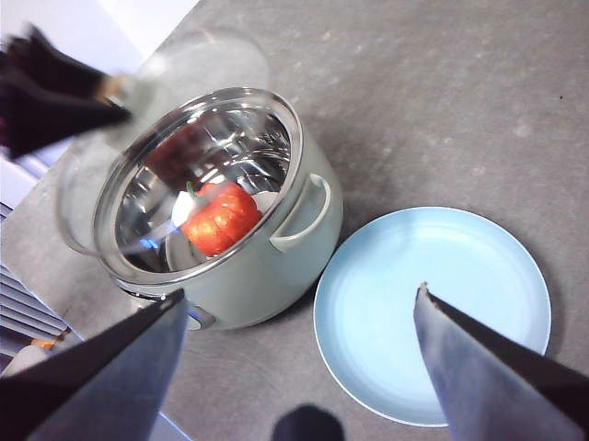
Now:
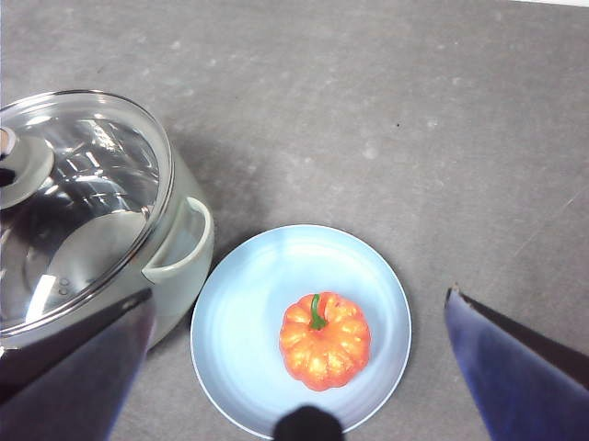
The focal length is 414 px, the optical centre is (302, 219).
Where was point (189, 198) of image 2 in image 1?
[312, 175]
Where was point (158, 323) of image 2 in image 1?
[285, 290]
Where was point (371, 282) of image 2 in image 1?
[508, 273]
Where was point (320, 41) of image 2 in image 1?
[474, 13]
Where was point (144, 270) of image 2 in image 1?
[271, 238]
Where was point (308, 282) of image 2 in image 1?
[435, 267]
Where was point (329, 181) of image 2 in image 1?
[470, 162]
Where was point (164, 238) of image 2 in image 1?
[289, 211]
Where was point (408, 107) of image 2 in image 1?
[576, 76]
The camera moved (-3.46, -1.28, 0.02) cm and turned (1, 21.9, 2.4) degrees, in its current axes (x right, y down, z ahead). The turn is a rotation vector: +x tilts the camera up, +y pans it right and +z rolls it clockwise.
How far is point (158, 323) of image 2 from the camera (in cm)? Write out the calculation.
Match in image 1: (285, 290)
Lens distortion: small
Corrected for the turn = (285, 290) rotated by (-1, -21.9, -2.4) degrees = (119, 309)
Parallax in x = 119 - 158 = -39 px
Pixels from centre = 119 - 302 = -183 px
Depth = (focal length · move right - pixels from centre · move ahead) / parallax = (414 · (-3.46) - (-183) · 0.02) / (-39) = (-1432.44 - (-3.66)) / (-39) = -1428.78 / (-39) = 36.6 cm
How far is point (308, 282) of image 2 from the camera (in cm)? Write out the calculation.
Match in image 1: (435, 267)
Lens distortion: small
Corrected for the turn = (435, 267) rotated by (-1, -21.9, -2.4) degrees = (274, 270)
Parallax in x = 274 - 308 = -34 px
Pixels from centre = 274 - 302 = -28 px
Depth = (focal length · move right - pixels from centre · move ahead) / parallax = (414 · (-3.46) - (-28) · 0.02) / (-34) = (-1432.44 - (-0.56)) / (-34) = -1431.88 / (-34) = 42.1 cm
